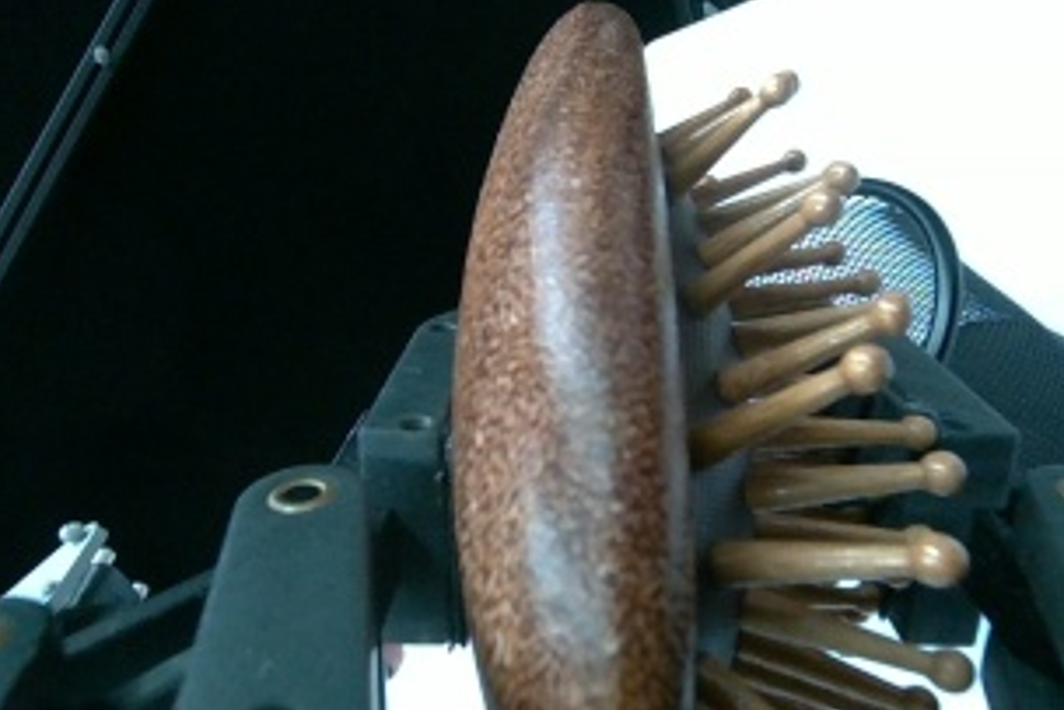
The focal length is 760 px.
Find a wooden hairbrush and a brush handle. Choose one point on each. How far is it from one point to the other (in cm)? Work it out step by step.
Wooden hairbrush: pixel (680, 568), depth ≈ 5.6 cm
Brush handle: pixel (565, 403), depth ≈ 5.9 cm
Gap in the image plane ≈ 1.5 cm
Depth gap = 5.9 - 5.6 = 0.3 cm
Total distance = √(gap in the image plane² + depth gap²) = √(1.5² + 0.3²) = 1.5 cm
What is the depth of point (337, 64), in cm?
125.2
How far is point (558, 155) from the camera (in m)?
0.07
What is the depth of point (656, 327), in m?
0.06
